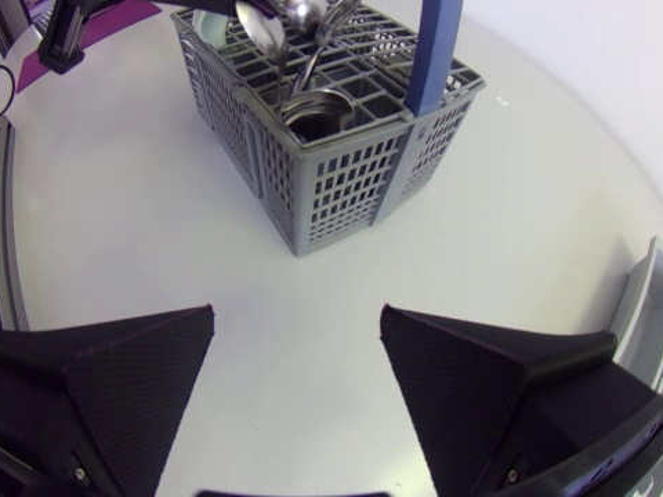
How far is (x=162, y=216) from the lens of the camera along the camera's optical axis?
9.31 inches

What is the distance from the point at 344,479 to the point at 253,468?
0.198 ft

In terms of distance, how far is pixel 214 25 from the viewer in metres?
0.139

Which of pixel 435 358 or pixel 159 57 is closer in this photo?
pixel 435 358

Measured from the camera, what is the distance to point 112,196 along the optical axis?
23.9 centimetres

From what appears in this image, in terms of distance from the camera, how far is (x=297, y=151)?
0.129 metres

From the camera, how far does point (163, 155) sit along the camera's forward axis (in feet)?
0.867

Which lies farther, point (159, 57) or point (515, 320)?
point (159, 57)

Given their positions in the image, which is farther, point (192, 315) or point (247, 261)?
point (247, 261)

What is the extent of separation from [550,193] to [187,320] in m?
0.376

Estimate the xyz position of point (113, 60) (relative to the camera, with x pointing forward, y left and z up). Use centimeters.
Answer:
(34.4, 34.1, 30.1)

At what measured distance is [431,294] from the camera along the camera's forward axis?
0.759 ft

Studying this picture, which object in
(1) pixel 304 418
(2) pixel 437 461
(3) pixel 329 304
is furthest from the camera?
(3) pixel 329 304

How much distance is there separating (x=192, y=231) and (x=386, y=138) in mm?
168

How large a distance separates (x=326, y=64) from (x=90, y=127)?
0.315m

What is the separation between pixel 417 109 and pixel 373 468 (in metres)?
0.218

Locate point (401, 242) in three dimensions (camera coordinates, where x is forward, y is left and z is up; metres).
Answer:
(0.248, -0.056, 0.005)

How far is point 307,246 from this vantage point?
8.67 inches

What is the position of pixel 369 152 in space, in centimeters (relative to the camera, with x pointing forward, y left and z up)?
(15.4, -2.0, 4.9)

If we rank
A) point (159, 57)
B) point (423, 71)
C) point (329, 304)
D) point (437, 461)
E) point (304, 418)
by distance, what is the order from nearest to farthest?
point (437, 461) < point (423, 71) < point (304, 418) < point (329, 304) < point (159, 57)

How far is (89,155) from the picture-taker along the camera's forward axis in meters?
0.258

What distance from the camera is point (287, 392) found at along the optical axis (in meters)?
0.191

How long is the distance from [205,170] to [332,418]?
0.229 meters
